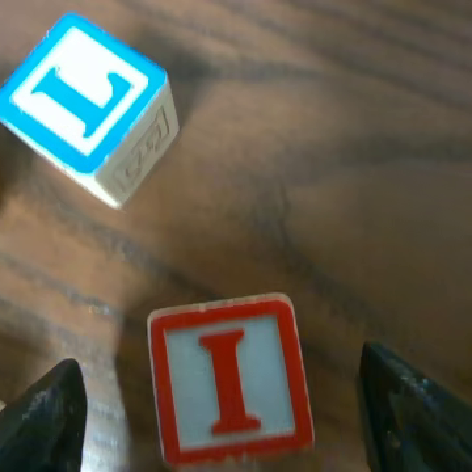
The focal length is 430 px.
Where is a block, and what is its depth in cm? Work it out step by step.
Location: (84, 98)
Endpoints: (50, 162), (135, 52)
Apparent size = √((135 - 50)² + (162 - 52)²) = 139 px
Actual size ≈ 3.2 cm
Depth = focal length · actual size / apparent size = 430 · 3.2 / 139 = 9.9 cm
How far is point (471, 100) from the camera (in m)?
0.127
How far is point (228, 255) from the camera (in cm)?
11.9
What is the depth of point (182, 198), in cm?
12.2
